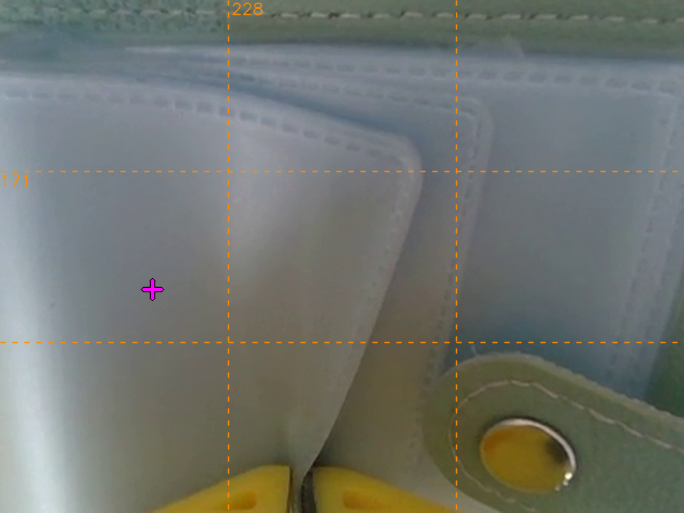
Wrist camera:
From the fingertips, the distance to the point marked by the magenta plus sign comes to 39 millimetres.
